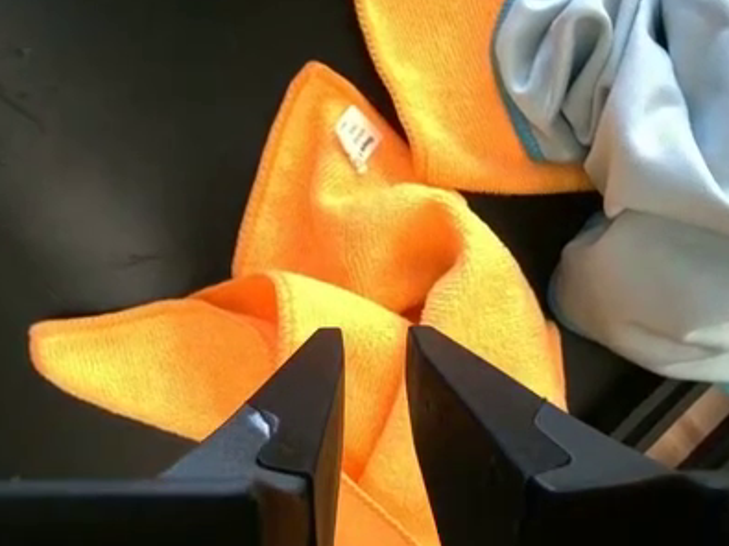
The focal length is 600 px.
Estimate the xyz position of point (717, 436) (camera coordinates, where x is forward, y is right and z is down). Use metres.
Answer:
(0.313, 0.178, 0.082)

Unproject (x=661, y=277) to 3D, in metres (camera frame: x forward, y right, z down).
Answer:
(0.234, 0.113, 0.002)

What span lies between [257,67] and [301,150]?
0.041 metres

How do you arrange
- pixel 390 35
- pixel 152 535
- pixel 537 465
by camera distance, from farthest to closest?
pixel 390 35
pixel 537 465
pixel 152 535

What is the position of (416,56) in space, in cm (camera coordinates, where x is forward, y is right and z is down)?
(26.4, 2.2, -9.6)

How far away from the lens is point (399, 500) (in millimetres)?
234

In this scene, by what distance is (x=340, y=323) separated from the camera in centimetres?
21.5

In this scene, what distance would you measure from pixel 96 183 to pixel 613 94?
0.205 metres

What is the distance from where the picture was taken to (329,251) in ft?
0.781

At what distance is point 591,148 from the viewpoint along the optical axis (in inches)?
9.50

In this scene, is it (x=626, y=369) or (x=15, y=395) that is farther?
(x=626, y=369)

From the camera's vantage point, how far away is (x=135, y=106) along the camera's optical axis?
24.5 centimetres

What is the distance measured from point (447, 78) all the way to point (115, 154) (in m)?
0.147

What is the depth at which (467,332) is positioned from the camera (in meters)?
0.224

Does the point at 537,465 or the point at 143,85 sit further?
the point at 143,85

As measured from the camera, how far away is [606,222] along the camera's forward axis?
25.0 centimetres

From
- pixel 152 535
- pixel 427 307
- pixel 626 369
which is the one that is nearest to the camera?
pixel 152 535

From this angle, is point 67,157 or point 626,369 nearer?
point 67,157

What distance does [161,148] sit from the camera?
0.249 meters

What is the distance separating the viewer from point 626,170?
0.704 feet

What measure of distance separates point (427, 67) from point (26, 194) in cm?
17.9

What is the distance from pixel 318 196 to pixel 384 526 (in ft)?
0.431

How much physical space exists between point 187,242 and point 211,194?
0.023 meters
